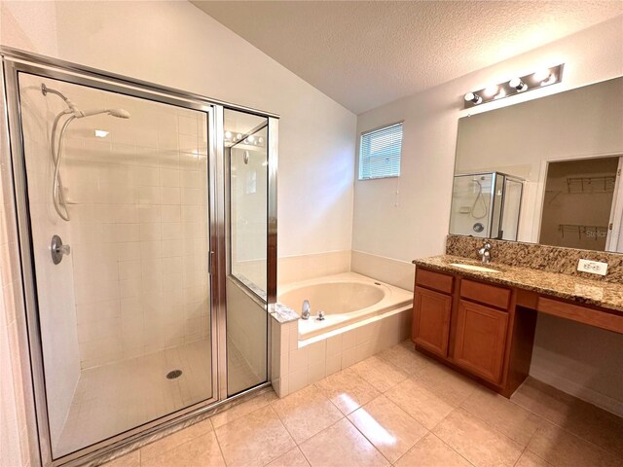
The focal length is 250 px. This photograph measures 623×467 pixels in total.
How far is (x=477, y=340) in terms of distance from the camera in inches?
69.9

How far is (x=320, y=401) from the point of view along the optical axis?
5.57 ft

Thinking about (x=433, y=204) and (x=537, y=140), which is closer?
(x=537, y=140)

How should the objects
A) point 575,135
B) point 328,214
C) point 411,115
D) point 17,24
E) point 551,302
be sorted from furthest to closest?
point 328,214, point 411,115, point 575,135, point 551,302, point 17,24

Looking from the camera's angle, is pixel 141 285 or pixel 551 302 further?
pixel 141 285

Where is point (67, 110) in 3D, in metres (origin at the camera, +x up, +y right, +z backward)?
(0.80, -1.58, -1.63)

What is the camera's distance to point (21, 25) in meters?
1.19

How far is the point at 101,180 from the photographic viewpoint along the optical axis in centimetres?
191

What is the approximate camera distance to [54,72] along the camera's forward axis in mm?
1104

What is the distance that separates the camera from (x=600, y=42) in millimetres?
1555

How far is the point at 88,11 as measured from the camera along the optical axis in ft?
5.45

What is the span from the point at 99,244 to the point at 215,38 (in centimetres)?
194

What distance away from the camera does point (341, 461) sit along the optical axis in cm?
130

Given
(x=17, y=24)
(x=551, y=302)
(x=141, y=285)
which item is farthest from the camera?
(x=141, y=285)

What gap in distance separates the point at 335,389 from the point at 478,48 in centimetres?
269

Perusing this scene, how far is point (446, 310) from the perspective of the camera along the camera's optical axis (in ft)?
6.37

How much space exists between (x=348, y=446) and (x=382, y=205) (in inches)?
87.4

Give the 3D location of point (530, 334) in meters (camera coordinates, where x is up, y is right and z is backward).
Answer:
(-0.73, 1.59, -1.83)

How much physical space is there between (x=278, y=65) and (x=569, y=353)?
3.35 meters

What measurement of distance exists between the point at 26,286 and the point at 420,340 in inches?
98.2

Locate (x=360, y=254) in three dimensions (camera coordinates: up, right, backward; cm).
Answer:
(-27, 62, -321)

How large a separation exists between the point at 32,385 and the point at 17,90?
127cm

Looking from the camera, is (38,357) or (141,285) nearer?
(38,357)
